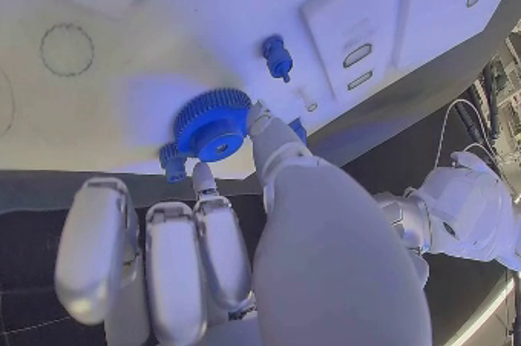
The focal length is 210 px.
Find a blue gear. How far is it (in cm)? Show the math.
Location: (212, 126)
Endpoints: (212, 91), (212, 161)
Apparent span = 161 - 91 = 70 px
Actual span ~ 4.6 cm
Distance = focal length * actual span / apparent span = 210 * 4.6 / 70 = 13.8 cm
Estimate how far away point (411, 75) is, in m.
0.206
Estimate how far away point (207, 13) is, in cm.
7.5
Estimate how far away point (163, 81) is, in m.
0.097
